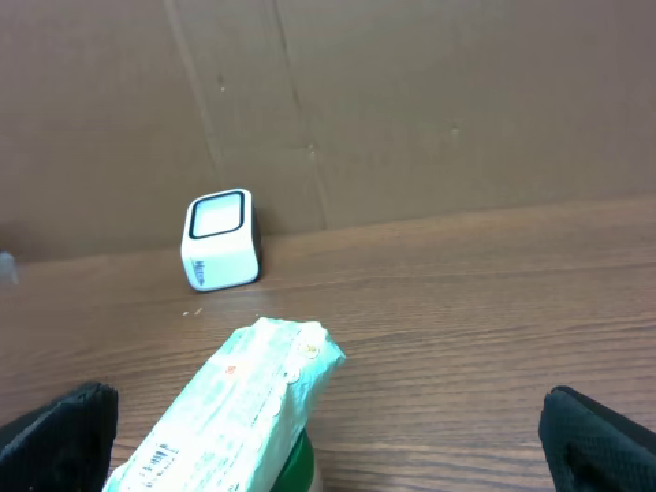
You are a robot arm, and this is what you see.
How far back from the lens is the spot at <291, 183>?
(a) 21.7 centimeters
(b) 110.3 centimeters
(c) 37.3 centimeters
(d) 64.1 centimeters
d
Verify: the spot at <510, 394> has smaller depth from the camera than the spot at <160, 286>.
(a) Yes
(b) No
a
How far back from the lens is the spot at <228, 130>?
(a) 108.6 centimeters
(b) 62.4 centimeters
b
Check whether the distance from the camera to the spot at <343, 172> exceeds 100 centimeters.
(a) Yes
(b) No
b
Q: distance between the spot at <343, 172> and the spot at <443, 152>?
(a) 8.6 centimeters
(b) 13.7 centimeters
b
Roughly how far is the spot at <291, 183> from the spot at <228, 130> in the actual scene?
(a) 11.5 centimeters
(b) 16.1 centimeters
a
